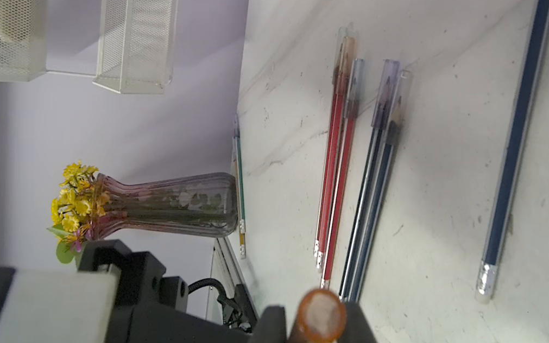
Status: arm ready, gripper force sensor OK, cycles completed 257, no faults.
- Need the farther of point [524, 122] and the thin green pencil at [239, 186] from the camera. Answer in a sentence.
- Comparing how far point [524, 122] and the thin green pencil at [239, 186] are from the camera, the farther is the thin green pencil at [239, 186].
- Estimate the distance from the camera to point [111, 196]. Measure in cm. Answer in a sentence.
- The camera is separated from point [111, 196] by 59.2 centimeters.
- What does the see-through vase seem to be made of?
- It seems to be made of glass or clear plastic.
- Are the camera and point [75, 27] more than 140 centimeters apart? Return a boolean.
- False
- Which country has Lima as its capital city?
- Peru
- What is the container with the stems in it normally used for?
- Holding flowers
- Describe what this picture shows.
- A sideways view of a pale marbled surface with red, dark blue and green pencils on it, a vase of yellow flowers, white mesh containers and part of a black gripper.
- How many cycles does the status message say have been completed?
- 257 cycles
